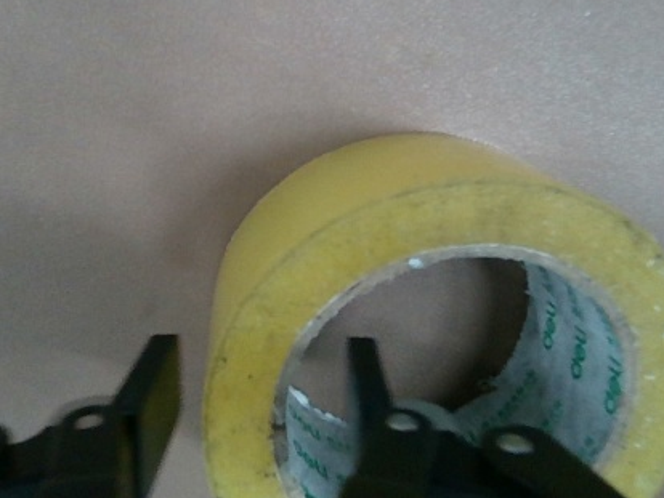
What distance lies between the tape and the tips of the gripper (inches)? A rough figure will do.

Estimated at 3 in.

